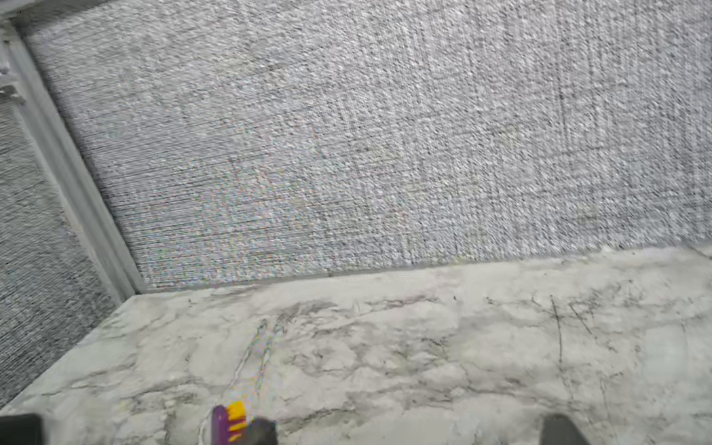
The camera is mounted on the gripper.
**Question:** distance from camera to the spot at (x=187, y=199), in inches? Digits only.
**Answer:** 30.4

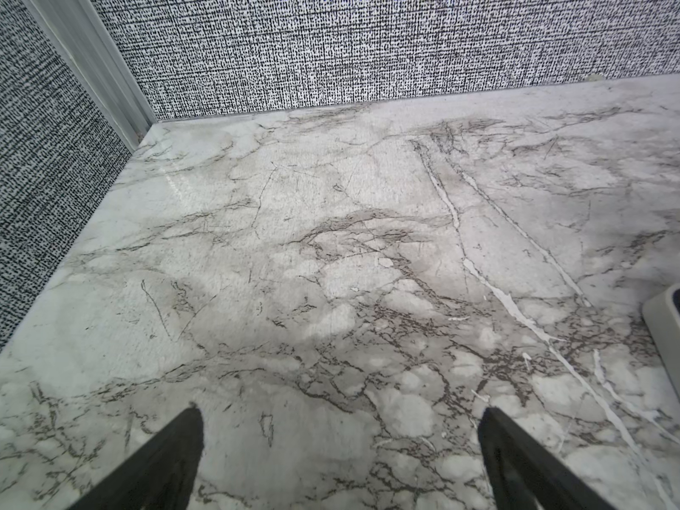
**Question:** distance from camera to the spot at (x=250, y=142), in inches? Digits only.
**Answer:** 12.9

